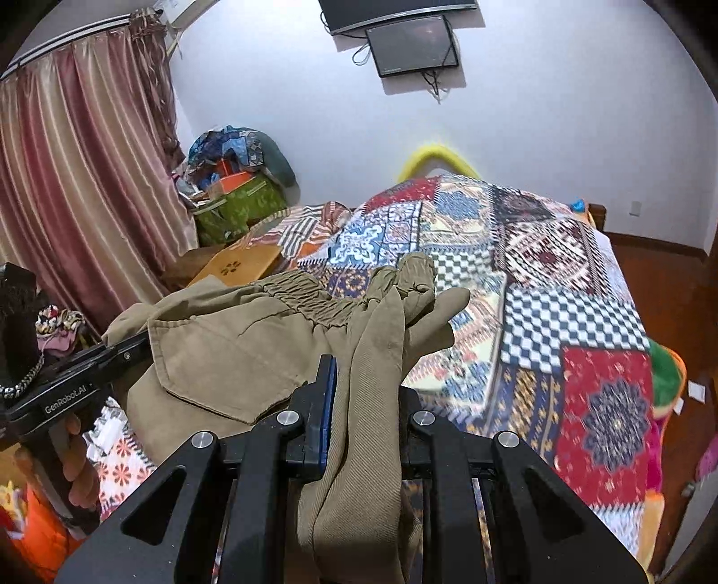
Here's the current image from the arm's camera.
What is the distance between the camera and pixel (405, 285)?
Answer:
0.154 meters
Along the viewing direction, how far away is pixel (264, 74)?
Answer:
1.189 meters
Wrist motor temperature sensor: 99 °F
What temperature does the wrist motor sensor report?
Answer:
The wrist motor sensor reports 99 °F.
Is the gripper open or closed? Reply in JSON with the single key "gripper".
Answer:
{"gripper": "closed"}
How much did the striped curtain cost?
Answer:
The photo can't show what the curtain cost, so I can't tell.
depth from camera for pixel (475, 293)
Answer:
0.378 meters
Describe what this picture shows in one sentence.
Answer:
A gripper holds up a khaki piece of clothing in a bedroom with a patchwork-patterned bed cover, a striped curtain and a dark screen on the wall.
